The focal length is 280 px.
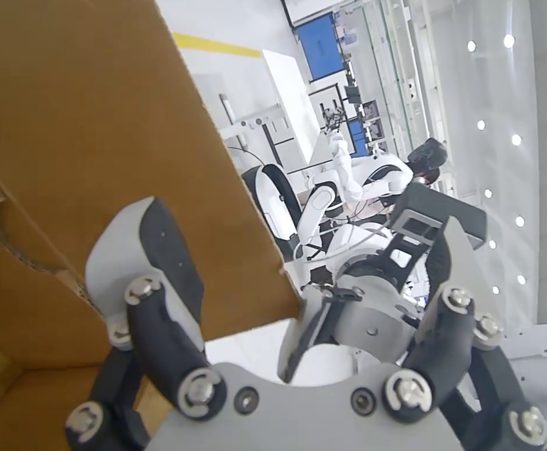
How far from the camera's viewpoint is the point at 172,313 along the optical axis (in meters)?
0.084

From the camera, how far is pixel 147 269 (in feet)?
0.290

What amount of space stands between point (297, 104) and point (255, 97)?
1.649 metres

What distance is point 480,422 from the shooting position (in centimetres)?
6.6

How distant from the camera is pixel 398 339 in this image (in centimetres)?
20.3

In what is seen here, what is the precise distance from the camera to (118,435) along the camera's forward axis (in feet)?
0.236

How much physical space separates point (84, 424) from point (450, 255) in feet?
0.386

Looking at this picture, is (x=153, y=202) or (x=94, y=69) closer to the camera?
(x=153, y=202)

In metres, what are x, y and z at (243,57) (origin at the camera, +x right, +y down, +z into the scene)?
(-0.336, -1.812, 2.882)

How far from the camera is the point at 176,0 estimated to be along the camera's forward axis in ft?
6.322

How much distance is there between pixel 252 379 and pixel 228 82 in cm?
279.9

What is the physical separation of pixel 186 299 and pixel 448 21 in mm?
6941

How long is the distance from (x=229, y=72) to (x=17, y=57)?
9.154 ft

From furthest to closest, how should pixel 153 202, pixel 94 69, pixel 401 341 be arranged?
pixel 401 341, pixel 94 69, pixel 153 202

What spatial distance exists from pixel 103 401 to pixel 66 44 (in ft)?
0.468

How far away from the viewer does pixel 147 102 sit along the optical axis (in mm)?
135

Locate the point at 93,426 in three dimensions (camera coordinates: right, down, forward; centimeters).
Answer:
(-4.3, 4.8, 7.1)

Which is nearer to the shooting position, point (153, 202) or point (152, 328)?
point (152, 328)

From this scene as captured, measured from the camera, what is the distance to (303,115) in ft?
5.323

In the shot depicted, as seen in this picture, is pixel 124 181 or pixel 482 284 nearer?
pixel 482 284

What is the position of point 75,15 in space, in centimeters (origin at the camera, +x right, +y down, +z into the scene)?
(-8.7, -9.0, 11.6)

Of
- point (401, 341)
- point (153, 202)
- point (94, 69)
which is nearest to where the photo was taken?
point (153, 202)

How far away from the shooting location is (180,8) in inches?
76.45
